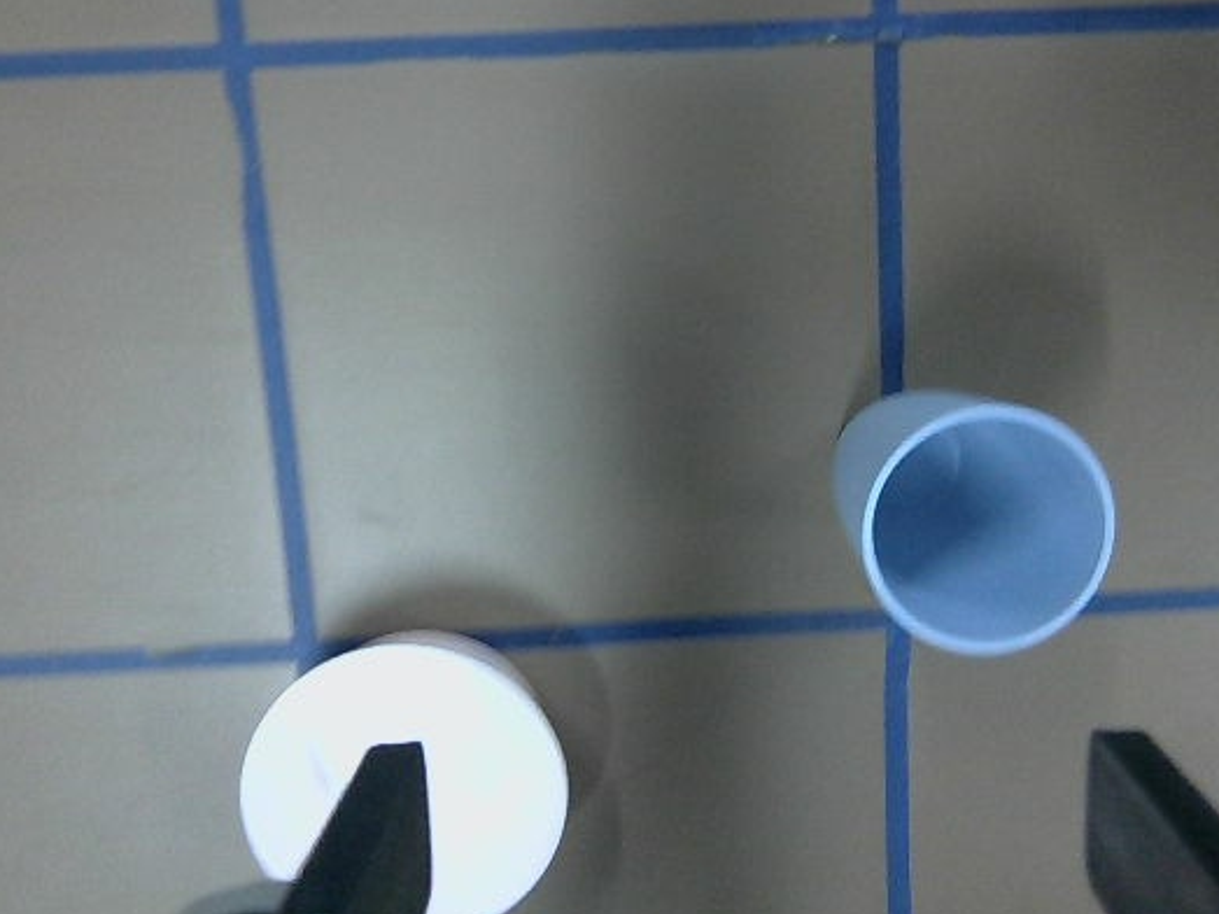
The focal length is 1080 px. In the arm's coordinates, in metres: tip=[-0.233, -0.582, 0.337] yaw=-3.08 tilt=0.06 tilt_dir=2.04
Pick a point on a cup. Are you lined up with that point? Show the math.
Cup: pixel (973, 502)
Spot straight below the gripper: (683, 393)
Offset right in the picture ≈ 0.115 m
Offset up in the picture ≈ -0.044 m
Picture right, in the arm's axes = (cos(yaw), sin(yaw)) = (cos(-3.08), sin(-3.08)) = (-0.998, -0.062)
Picture up, in the arm's axes = (-sin(yaw), cos(yaw)) = (0.062, -0.998)
Move = offset right × picture right + offset up × picture up = 0.115 × (-0.998, -0.062) + (-0.044) × (0.062, -0.998) = (-0.117, 0.037) m
New position = tip + move = (-0.233, -0.582) + (-0.117, 0.037) = (-0.350, -0.545) m
Length of the move = √((-0.117)² + 0.037²) = 0.123 m
Lined up (within 0.02 m)? 0.123 ≥ 0.02, so no
